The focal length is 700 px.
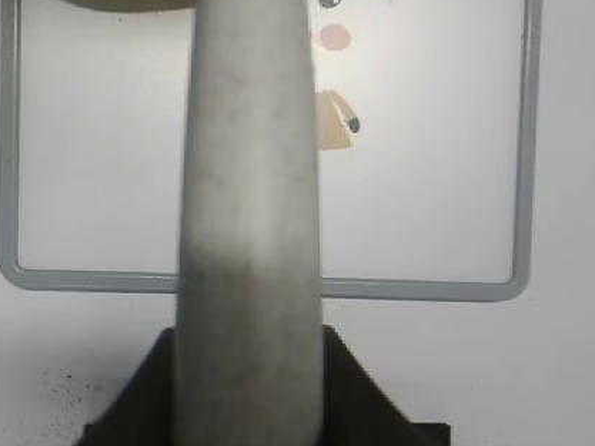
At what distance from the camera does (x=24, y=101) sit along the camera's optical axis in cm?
27.7

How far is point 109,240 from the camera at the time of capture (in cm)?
28.2

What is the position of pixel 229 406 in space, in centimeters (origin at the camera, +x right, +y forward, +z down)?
(-0.7, 7.2, 1.9)

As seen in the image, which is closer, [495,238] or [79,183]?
[79,183]

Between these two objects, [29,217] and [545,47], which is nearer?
[29,217]

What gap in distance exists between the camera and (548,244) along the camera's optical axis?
30.8cm

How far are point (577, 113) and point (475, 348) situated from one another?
10.9 cm

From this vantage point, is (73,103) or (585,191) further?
(585,191)

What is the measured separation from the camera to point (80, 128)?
279 mm

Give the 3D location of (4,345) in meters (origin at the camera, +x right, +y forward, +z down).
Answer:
(-0.121, 0.284, 0.051)

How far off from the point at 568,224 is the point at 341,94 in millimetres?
113

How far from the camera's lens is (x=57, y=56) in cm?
27.7

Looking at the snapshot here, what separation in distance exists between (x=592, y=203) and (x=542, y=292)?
1.73 inches

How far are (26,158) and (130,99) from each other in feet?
0.16

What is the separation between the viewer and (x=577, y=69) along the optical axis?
30.7cm

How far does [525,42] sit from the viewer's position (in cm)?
30.2

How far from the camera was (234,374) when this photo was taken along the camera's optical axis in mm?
72

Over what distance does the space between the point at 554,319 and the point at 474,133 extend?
0.09 meters

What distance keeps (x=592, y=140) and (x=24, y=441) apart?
0.27 metres

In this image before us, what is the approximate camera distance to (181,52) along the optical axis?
0.28 m

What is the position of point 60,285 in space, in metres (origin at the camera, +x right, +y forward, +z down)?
(-0.097, 0.281, 0.026)
